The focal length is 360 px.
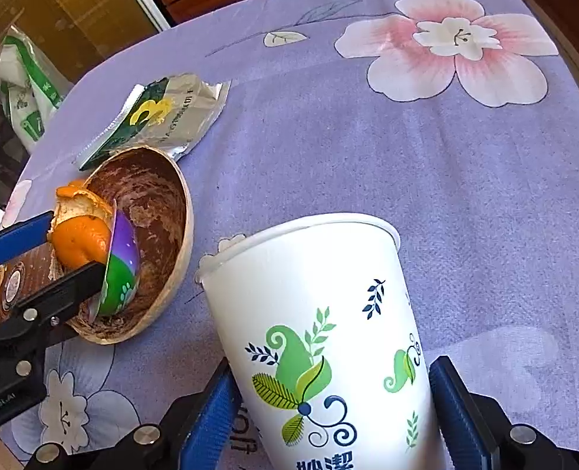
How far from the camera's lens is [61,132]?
0.38 meters

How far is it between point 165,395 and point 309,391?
0.370 ft

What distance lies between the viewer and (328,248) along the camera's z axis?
93 millimetres

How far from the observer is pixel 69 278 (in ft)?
0.48

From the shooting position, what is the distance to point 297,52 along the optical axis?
0.845 feet

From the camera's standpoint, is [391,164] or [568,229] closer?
[568,229]

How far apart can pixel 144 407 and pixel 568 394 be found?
199 mm

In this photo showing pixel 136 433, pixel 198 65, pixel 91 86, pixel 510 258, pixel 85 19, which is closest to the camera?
pixel 136 433

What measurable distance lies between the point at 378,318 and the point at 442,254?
72 millimetres

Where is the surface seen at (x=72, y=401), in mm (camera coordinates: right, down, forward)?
(-145, 100, 185)

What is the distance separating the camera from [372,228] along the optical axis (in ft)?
0.33

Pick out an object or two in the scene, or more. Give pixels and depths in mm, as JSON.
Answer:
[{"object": "small plastic cup", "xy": [121, 271], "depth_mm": 162}, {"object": "white paper cup", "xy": [336, 366], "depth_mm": 84}]

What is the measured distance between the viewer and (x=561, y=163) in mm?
144

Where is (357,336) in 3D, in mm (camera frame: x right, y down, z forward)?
(17, 25, 87)

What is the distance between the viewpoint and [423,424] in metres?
0.08

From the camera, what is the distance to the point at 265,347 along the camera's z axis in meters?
0.09

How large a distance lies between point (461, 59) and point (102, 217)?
0.24 m

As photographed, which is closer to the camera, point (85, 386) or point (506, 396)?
point (506, 396)
